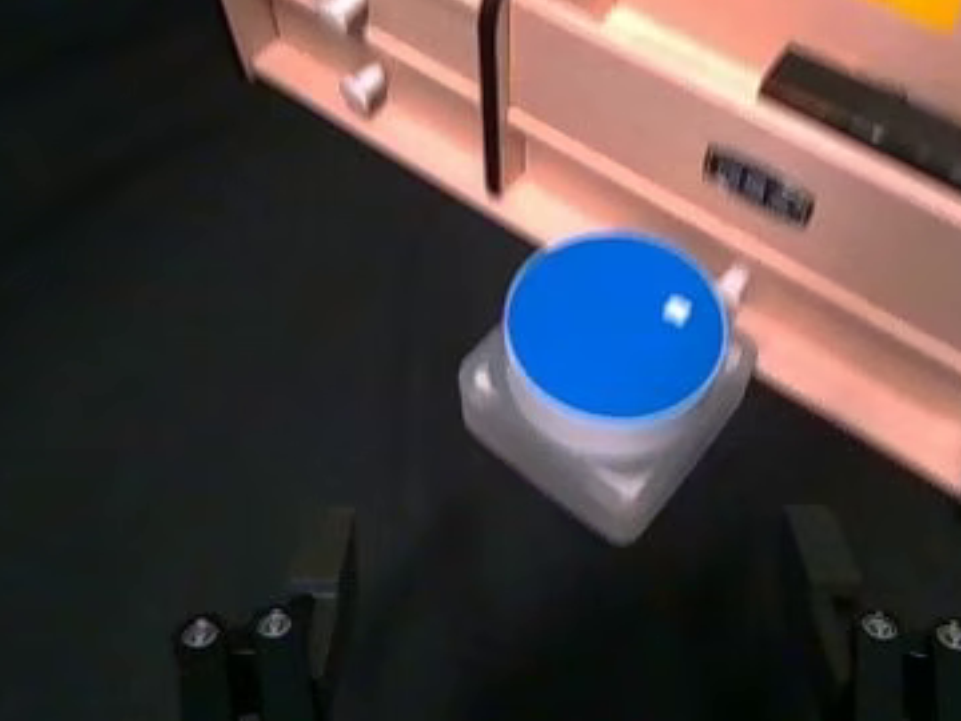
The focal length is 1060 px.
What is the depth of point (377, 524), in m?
0.278
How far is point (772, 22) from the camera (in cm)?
29.7
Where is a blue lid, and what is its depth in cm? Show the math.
Location: (612, 319)
Edges: (505, 328), (727, 328)
Apparent span = 727 - 505 = 222 px
Actual span ≈ 5.3 cm
Distance from the camera = focal length × actual span / apparent span = 1060 × 5.3 / 222 = 25.3 cm
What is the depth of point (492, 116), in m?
0.304
